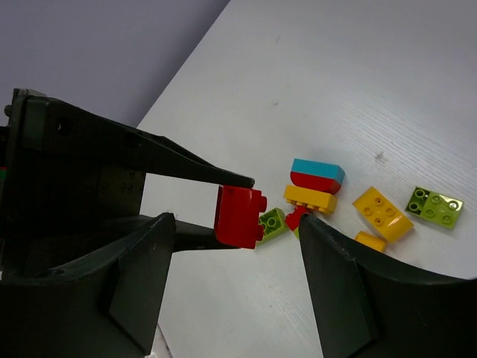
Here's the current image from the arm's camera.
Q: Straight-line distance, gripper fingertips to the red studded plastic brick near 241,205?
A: 1.3 cm.
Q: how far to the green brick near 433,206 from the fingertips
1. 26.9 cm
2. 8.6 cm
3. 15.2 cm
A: 1
